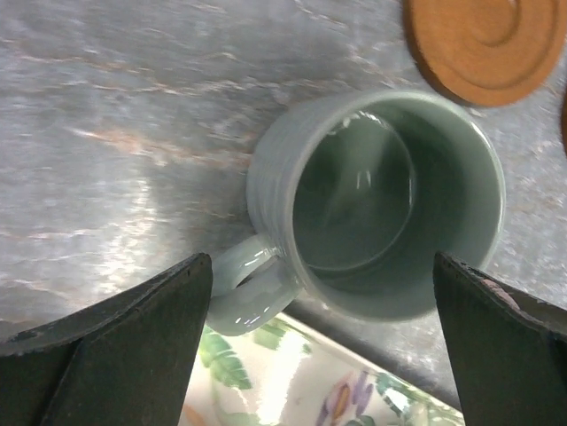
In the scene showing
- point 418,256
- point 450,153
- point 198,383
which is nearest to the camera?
point 450,153

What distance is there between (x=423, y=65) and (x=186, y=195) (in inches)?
5.94

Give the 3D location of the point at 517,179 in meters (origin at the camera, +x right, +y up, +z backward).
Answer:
(0.158, 0.022, -0.241)

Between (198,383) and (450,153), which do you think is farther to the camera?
(198,383)

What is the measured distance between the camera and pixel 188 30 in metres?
0.195

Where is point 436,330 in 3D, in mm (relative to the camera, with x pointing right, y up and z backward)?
(103, -79, -248)

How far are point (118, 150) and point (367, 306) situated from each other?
5.61 inches

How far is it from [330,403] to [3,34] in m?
0.255

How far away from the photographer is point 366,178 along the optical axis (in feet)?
0.702

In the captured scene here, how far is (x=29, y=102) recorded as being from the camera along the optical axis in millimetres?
189

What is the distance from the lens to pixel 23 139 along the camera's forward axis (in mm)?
191

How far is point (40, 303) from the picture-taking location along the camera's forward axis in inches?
8.03

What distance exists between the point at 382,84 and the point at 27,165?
0.607ft

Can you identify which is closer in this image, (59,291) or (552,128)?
(59,291)

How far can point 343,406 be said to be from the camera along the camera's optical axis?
0.238 m

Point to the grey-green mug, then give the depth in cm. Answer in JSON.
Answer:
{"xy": [378, 204], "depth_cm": 21.7}

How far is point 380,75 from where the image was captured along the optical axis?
214 millimetres

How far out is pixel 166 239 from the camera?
0.209m
